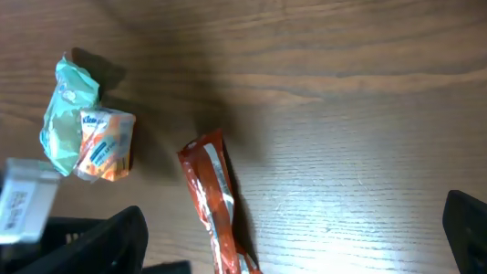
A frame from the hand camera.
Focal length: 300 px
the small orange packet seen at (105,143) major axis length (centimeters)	7.6
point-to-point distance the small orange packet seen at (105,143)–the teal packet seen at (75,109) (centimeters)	4.9
